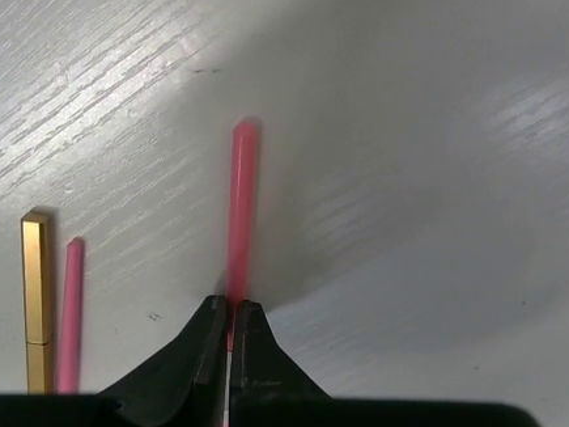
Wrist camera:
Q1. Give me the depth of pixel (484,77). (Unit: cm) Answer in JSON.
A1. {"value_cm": 12.9}

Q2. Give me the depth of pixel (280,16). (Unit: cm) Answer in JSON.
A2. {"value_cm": 12.1}

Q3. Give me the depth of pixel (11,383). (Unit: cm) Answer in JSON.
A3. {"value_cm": 15.7}

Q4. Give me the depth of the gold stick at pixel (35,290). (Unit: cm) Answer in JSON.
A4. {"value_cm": 14.1}

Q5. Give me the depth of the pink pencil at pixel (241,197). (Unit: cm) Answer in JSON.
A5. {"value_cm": 13.6}

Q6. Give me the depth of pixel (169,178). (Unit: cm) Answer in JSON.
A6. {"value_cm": 13.4}

